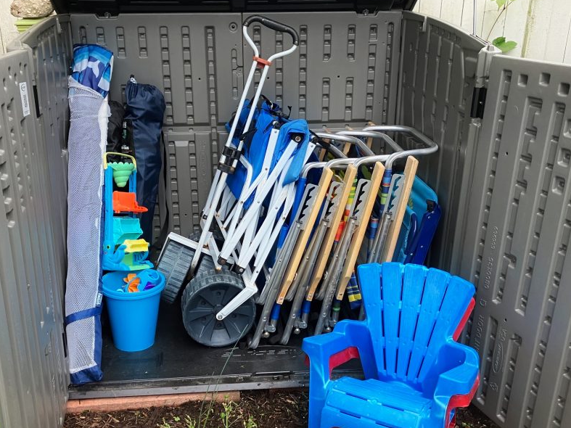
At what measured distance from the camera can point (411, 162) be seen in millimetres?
2589

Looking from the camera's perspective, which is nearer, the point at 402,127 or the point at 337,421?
the point at 337,421

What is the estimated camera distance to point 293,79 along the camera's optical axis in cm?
333

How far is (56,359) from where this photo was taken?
7.42 ft

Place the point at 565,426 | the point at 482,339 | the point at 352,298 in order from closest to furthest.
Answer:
the point at 565,426 < the point at 482,339 < the point at 352,298

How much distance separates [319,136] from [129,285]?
1.18 metres

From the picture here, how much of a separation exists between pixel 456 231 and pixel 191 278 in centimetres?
142

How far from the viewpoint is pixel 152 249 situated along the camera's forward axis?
346 centimetres

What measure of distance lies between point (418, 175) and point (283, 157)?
2.90 ft

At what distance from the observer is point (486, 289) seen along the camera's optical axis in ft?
8.05

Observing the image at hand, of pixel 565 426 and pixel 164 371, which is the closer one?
pixel 565 426

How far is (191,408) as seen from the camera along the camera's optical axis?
2.55 m

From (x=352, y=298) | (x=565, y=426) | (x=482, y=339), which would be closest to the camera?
(x=565, y=426)

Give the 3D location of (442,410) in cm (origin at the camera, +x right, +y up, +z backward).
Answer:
(55, -69, -200)

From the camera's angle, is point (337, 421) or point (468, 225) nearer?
point (337, 421)

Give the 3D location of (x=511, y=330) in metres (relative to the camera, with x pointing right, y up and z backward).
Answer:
(0.90, -0.46, -2.30)

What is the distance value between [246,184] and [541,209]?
52.7 inches

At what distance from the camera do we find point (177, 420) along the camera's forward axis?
2.46m

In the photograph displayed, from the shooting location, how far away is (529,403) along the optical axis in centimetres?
225

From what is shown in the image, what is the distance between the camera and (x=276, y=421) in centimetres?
249

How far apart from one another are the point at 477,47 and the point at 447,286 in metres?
1.00

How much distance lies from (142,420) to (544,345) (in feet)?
5.49

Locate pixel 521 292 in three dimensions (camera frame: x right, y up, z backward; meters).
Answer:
(0.91, -0.31, -2.25)
